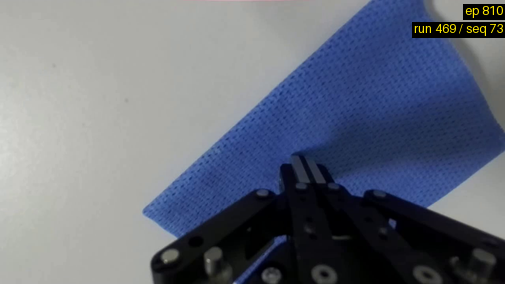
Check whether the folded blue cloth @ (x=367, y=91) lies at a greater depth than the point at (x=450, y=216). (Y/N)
N
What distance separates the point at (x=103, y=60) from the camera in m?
around 0.152 meters
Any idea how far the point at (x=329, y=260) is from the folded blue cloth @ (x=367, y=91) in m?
around 0.110 meters
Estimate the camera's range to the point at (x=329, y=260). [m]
around 0.079 meters
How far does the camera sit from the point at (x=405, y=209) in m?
around 0.116 meters
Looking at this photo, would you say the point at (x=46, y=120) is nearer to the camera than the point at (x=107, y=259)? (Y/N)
Y
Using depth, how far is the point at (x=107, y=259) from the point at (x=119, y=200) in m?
around 0.045 meters
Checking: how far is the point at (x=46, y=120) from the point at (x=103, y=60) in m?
around 0.047 meters
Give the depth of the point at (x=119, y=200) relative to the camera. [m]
around 0.179 meters
